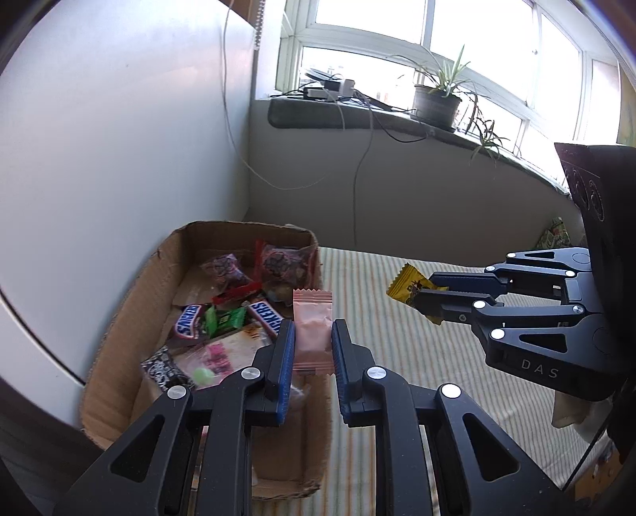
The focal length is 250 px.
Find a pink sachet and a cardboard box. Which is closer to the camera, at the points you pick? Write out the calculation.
Pink sachet: pixel (313, 326), depth ≈ 12.3 cm
Cardboard box: pixel (132, 317), depth ≈ 17.1 cm
Comparison: 12.3 < 17.1
Closer: pink sachet
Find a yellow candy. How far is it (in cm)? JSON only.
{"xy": [406, 285], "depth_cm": 16.3}
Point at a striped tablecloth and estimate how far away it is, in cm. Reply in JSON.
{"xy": [416, 357], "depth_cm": 23.2}
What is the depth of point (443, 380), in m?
0.209
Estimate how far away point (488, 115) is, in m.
1.042
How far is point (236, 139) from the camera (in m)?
0.462
